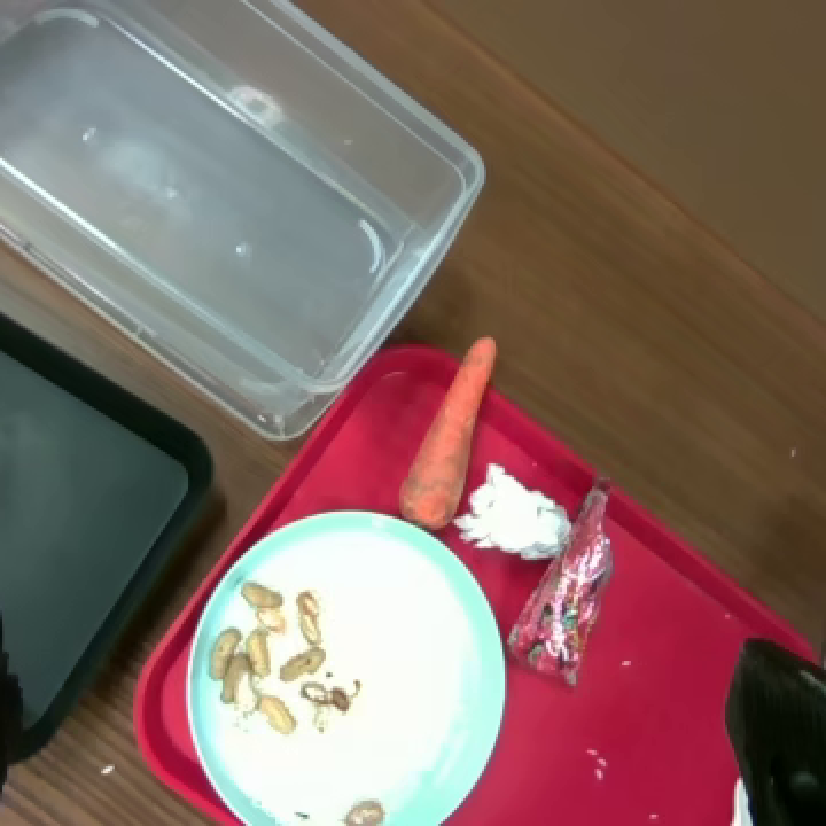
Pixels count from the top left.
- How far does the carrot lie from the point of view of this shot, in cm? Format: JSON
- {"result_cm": 45.0}
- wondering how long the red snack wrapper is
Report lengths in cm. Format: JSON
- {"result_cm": 13.3}
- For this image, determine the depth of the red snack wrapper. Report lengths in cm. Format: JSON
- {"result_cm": 48.1}
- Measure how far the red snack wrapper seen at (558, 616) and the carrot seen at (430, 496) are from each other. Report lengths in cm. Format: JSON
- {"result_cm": 12.2}
